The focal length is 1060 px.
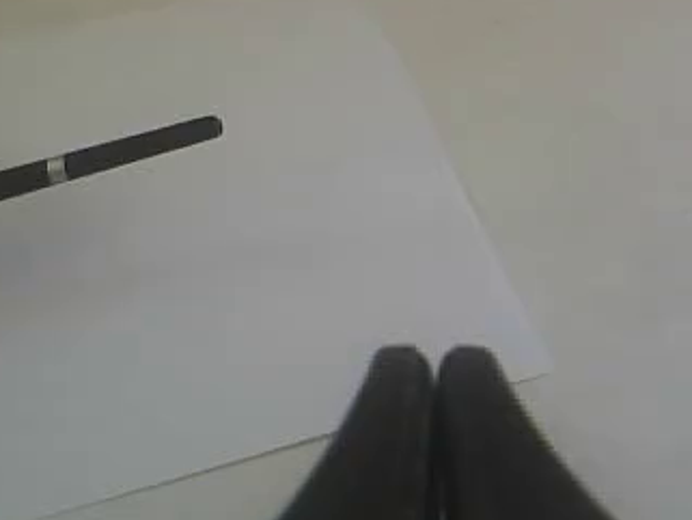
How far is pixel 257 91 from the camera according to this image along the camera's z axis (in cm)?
47.5

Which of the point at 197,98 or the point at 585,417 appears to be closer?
the point at 585,417

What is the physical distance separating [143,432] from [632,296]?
162 mm

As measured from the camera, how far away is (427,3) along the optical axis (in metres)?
0.52

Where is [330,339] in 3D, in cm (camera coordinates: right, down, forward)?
(-0.5, 2.6, 35.4)

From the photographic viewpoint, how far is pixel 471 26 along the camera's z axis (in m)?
0.49

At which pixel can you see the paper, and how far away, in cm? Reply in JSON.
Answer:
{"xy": [201, 324], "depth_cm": 36.7}

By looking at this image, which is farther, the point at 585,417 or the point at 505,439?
the point at 585,417

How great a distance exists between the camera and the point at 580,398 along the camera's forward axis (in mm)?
322

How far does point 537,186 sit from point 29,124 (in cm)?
22.9

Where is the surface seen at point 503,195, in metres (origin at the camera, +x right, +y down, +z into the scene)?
(0.060, -0.024, 0.398)

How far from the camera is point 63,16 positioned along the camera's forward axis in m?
0.55

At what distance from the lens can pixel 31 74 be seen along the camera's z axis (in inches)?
20.11

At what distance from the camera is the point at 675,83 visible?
0.44 m

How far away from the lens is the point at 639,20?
0.48m

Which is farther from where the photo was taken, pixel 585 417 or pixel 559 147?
pixel 559 147

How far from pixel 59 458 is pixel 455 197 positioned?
0.17 meters

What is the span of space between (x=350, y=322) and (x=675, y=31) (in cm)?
22.3
